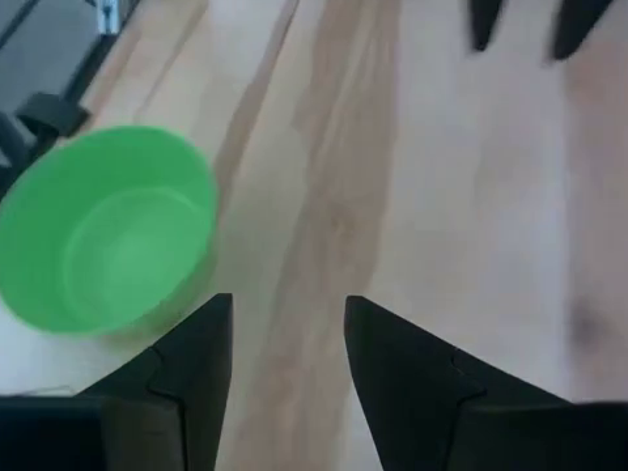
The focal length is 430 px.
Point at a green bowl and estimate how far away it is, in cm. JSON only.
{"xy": [104, 230], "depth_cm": 25.6}
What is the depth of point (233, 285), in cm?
22.7
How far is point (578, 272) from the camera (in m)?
0.197
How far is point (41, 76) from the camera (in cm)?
33.9
